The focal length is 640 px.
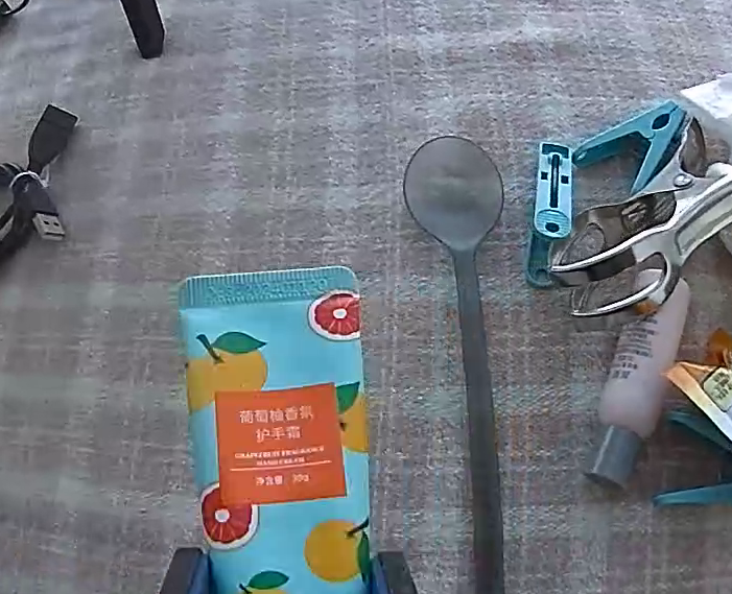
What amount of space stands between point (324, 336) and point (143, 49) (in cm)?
23.2

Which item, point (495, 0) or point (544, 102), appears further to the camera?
point (495, 0)

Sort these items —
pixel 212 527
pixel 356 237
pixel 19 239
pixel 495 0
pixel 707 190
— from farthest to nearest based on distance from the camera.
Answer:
pixel 495 0 → pixel 19 239 → pixel 356 237 → pixel 707 190 → pixel 212 527

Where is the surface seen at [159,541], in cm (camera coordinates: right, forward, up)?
(-7.1, 20.1, -8.3)

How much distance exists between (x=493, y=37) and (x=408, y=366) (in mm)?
156

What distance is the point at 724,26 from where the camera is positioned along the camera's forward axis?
260 millimetres

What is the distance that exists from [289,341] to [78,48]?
10.69 inches

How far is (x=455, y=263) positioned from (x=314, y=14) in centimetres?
15.0

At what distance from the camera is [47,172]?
0.27m

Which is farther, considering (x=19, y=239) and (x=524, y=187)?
(x=19, y=239)

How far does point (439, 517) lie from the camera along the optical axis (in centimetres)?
19.4

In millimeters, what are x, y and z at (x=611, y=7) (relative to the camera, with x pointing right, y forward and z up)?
(118, 270, 140)

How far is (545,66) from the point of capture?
25.8 cm

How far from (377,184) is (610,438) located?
0.12m

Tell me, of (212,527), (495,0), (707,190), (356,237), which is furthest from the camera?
(495,0)

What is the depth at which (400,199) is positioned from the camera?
9.39 inches

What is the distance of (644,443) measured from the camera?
19.3cm

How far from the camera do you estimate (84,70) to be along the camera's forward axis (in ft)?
0.98

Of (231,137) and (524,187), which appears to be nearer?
(524,187)

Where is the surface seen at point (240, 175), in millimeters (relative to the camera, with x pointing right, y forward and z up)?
(-50, 255, 50)

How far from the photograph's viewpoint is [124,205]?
0.26 meters

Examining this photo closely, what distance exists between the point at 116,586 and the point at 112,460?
46mm

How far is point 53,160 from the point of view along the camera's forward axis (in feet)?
0.91
